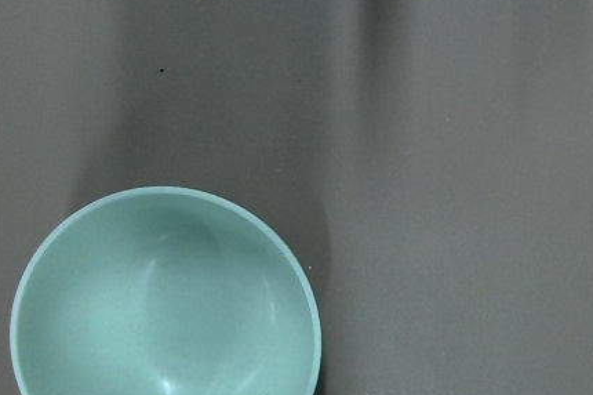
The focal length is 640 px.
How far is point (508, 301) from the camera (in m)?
0.331
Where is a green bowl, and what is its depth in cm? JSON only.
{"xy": [166, 330], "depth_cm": 33.0}
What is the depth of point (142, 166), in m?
0.328
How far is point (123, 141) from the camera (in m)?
0.327
